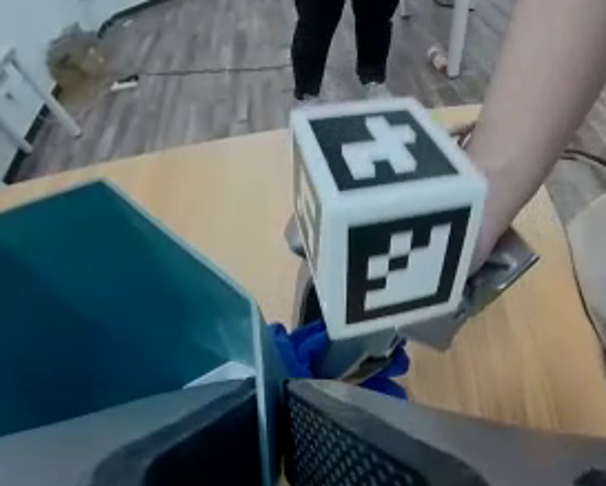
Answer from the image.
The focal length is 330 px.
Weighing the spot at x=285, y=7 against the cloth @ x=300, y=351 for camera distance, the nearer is the cloth @ x=300, y=351.
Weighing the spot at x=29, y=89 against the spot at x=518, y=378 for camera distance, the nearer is the spot at x=518, y=378.
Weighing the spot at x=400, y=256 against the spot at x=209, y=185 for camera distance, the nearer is the spot at x=400, y=256.
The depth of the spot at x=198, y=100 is 190.9 centimetres.
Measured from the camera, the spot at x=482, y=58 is 170.5 centimetres away.
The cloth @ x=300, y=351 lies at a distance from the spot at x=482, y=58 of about 214.9 centimetres.
